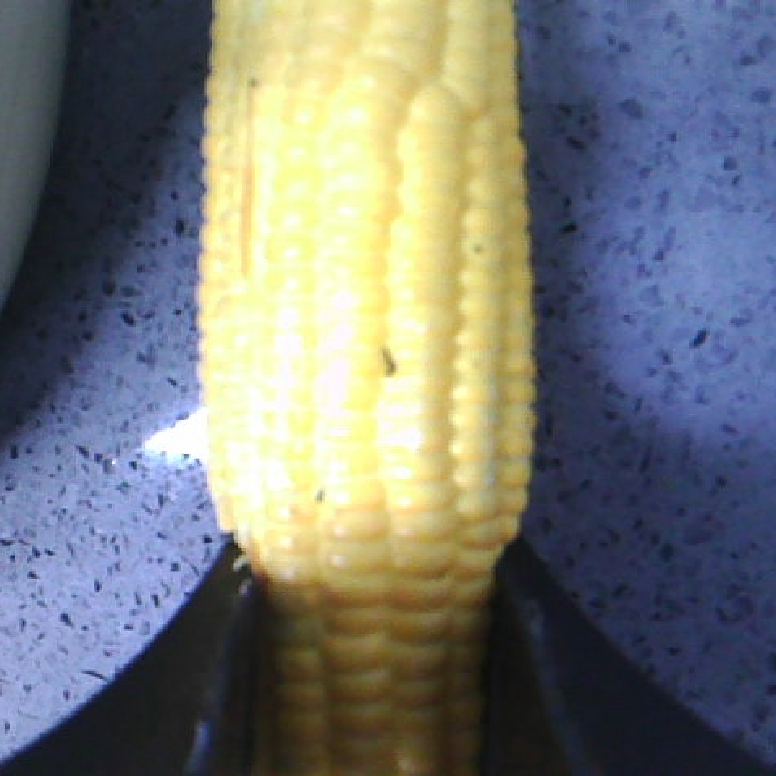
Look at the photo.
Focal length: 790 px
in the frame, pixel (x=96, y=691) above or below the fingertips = below
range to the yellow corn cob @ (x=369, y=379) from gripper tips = 44 mm
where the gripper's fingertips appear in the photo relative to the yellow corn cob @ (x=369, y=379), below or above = below
